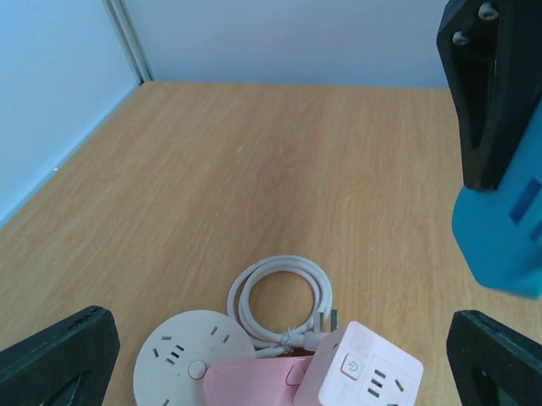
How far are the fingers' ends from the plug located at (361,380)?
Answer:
16.2 centimeters
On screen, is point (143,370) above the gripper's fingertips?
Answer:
no
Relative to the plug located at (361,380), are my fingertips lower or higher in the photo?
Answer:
higher
